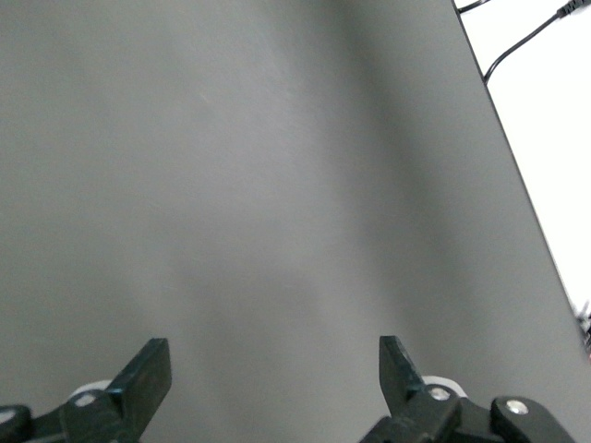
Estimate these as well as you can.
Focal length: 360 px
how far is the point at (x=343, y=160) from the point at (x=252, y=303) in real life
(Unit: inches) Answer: About 7.7 in apart.
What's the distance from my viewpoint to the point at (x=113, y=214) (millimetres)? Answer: Roughly 401 mm.
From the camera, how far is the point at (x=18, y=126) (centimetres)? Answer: Around 38.8 cm.
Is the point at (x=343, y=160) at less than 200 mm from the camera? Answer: Nope.
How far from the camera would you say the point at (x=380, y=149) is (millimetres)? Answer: Maybe 406 mm.
